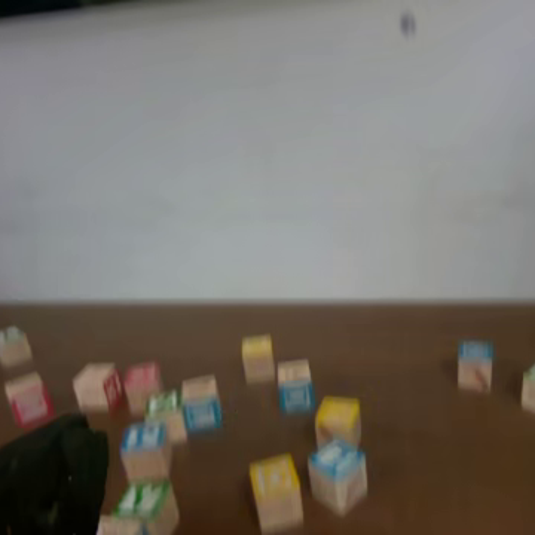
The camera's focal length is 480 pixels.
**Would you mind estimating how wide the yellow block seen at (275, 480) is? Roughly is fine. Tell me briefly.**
3cm

